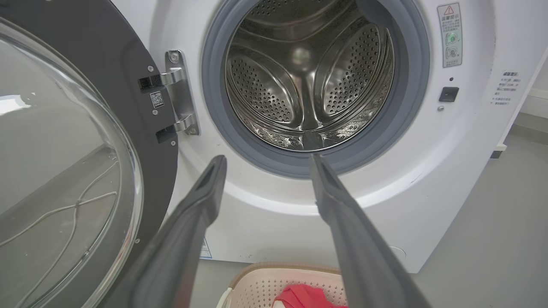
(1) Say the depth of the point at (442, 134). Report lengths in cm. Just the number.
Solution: 33.6
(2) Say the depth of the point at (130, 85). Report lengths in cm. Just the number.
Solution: 25.6
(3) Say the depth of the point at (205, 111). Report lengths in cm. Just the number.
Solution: 36.4
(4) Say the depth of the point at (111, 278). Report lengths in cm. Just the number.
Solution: 21.3
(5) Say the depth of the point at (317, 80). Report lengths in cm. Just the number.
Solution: 69.7
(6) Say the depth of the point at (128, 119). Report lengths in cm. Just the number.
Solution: 26.2
